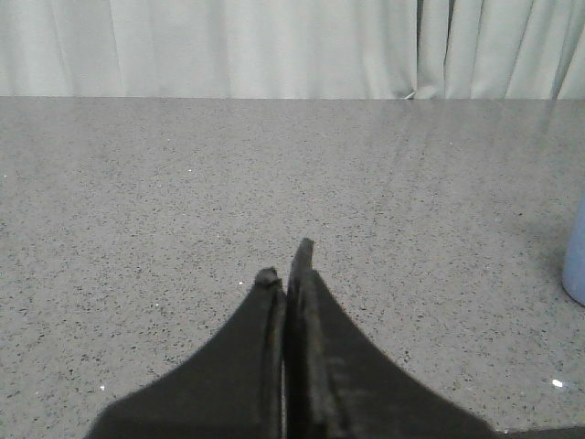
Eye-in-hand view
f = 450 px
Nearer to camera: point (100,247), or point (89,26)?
point (100,247)
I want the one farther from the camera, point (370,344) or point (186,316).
point (186,316)
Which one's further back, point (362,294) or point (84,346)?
point (362,294)
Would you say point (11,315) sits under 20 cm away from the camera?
nope
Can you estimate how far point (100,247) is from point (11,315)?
about 9.6 cm
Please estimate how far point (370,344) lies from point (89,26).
about 80.1 cm
